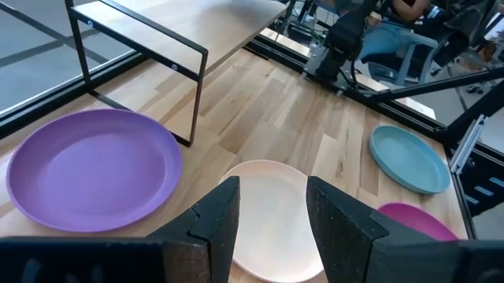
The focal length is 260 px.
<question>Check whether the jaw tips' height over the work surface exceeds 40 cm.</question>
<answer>No.</answer>
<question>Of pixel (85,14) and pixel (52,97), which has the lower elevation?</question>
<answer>pixel (52,97)</answer>
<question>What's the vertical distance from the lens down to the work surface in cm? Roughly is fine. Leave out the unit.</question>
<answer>33</answer>
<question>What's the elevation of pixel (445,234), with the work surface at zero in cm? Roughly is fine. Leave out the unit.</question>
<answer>2</answer>
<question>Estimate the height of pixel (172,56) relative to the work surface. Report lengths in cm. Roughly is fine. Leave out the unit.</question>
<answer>15</answer>
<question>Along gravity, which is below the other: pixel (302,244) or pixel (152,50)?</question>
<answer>pixel (302,244)</answer>
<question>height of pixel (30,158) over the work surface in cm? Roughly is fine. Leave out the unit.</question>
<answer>2</answer>
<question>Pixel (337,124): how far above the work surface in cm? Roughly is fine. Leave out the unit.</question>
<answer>0</answer>
